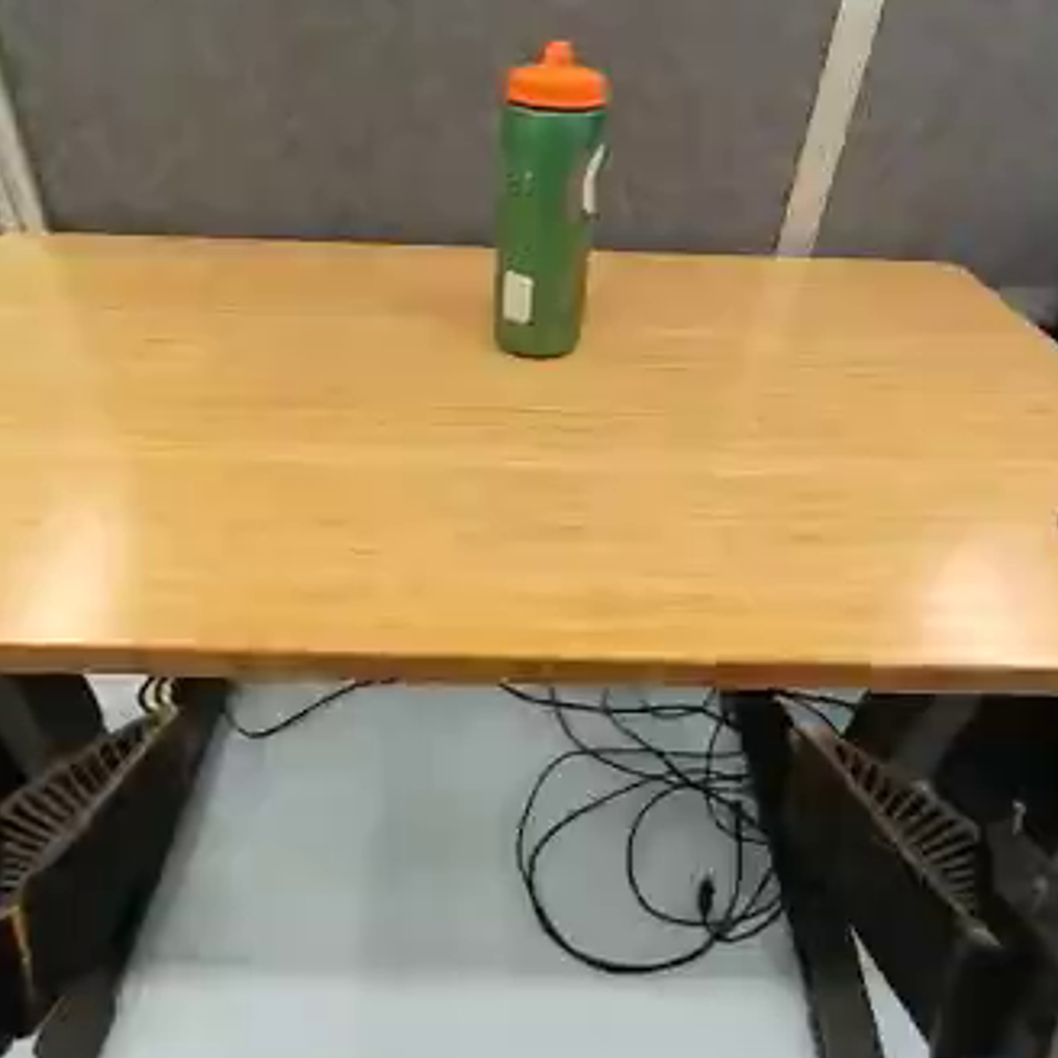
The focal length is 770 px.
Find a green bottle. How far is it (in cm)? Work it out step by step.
Pixel: (546, 230)
Endpoints: (498, 195), (594, 204)
Size in pixels = sqrt((594 - 498)^2 + (204 - 195)^2) = 96 px
Real size ≈ 7.1 cm
Depth = focal length * real size / size in pixels = 770 * 7.1 / 96 = 56.9 cm
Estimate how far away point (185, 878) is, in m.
0.943
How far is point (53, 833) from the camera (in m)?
0.132
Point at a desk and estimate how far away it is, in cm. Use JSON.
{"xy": [395, 485], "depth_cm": 49.8}
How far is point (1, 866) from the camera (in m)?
0.124
